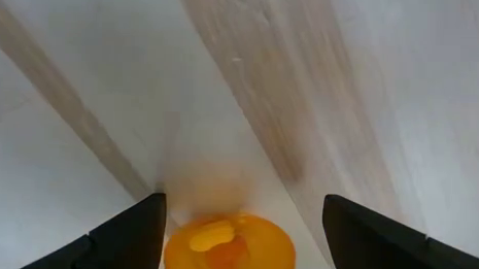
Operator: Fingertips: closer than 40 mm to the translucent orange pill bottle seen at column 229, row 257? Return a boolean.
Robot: True
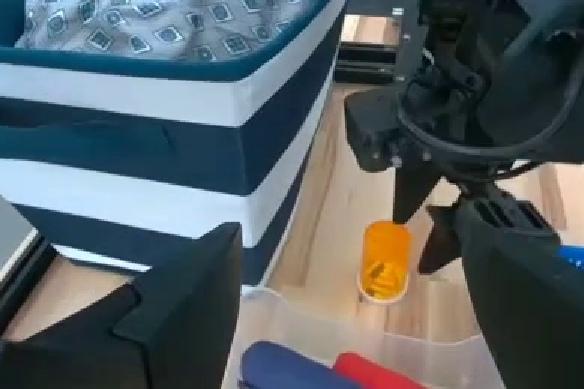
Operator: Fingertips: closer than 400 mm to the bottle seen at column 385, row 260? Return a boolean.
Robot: True
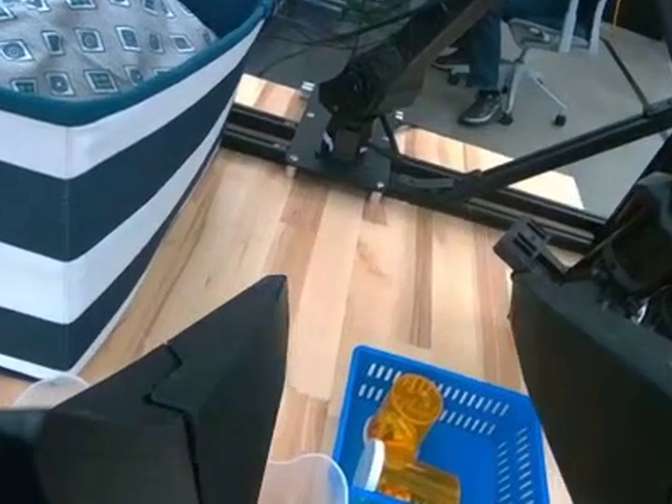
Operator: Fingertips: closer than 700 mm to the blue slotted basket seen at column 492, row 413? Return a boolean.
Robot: True
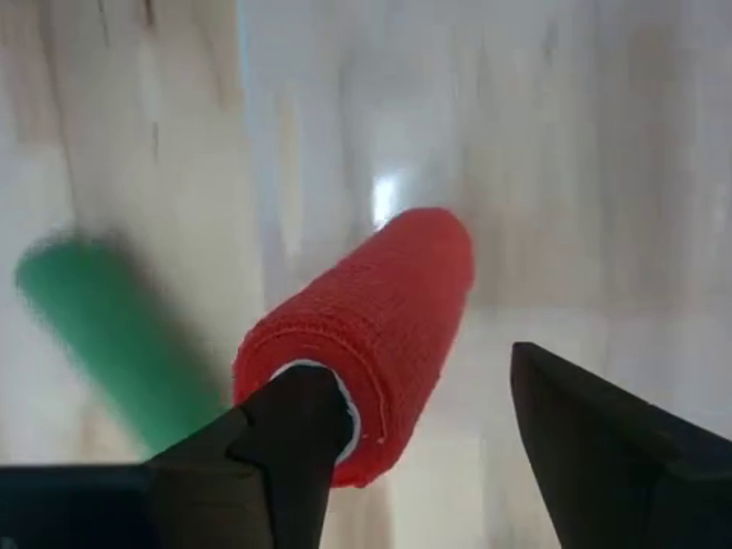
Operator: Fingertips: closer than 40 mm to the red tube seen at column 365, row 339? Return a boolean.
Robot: True
